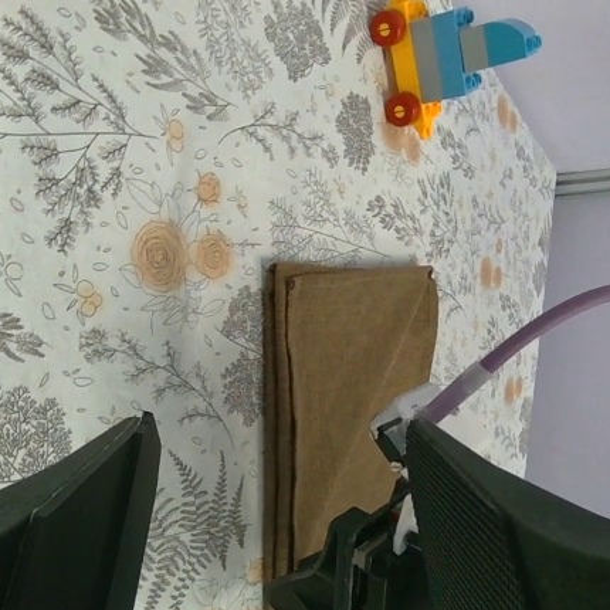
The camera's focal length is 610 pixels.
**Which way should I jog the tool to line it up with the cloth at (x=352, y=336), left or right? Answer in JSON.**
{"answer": "right"}

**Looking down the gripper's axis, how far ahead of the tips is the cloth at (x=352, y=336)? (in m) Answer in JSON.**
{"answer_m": 0.229}

